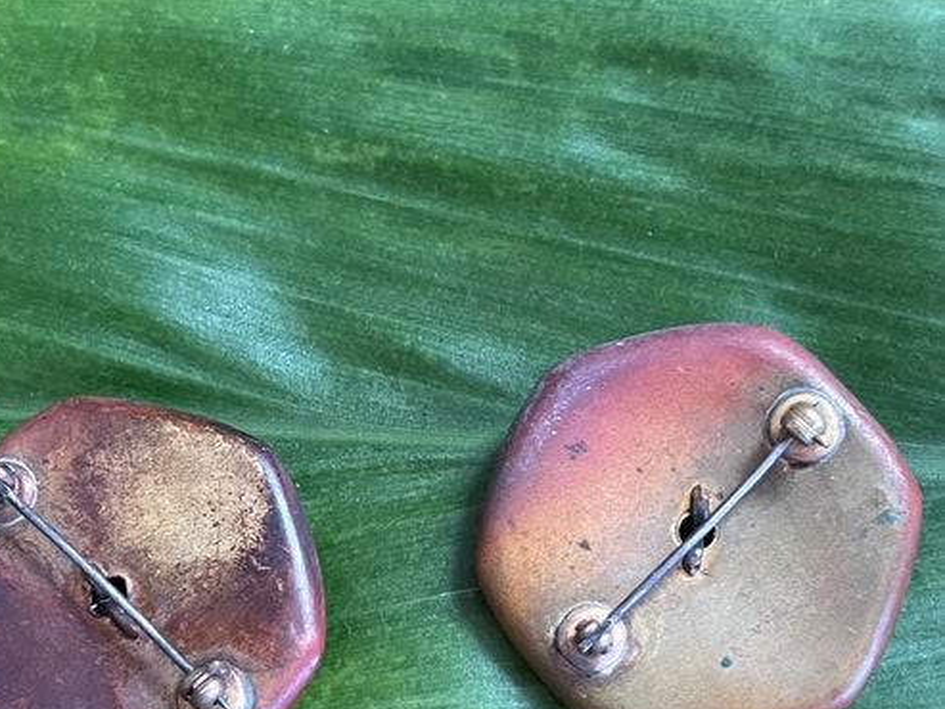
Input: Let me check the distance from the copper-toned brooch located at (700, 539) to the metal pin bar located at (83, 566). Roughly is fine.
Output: 5 centimeters
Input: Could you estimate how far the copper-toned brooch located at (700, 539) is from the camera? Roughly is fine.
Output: 16 centimeters
